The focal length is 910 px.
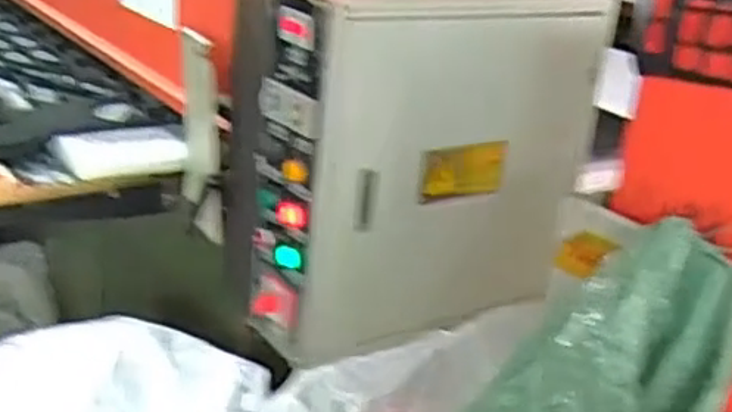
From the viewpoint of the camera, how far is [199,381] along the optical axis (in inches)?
52.37

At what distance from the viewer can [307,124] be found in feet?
3.572

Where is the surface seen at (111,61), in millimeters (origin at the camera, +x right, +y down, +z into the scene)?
(-504, -287, 1831)

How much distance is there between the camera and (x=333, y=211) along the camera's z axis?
1152mm

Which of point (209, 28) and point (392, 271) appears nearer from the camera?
point (392, 271)

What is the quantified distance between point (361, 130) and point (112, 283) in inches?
43.74

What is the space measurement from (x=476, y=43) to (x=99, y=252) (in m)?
1.261

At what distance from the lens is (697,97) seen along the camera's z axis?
0.759 metres

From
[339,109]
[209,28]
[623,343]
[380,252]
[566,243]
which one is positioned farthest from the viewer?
[209,28]

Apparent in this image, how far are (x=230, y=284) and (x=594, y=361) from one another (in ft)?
2.527

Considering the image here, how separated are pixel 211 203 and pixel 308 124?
321 millimetres

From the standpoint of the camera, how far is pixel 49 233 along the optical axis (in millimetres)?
2222

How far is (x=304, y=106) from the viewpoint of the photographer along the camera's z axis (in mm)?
1083

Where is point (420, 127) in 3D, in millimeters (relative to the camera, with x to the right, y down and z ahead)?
(71, -101, 1174)

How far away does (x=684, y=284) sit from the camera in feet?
2.473

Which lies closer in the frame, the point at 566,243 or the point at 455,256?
the point at 566,243

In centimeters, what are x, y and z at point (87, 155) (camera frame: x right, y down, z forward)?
(-45.0, -8.2, 149.0)

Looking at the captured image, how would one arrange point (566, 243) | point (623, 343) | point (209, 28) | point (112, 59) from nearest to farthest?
point (623, 343) < point (566, 243) < point (209, 28) < point (112, 59)

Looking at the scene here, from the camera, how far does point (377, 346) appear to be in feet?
4.205

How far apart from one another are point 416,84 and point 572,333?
1.551ft

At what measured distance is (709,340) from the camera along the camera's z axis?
2.430 ft

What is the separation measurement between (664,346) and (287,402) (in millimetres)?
676

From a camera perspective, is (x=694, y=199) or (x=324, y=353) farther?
(x=324, y=353)
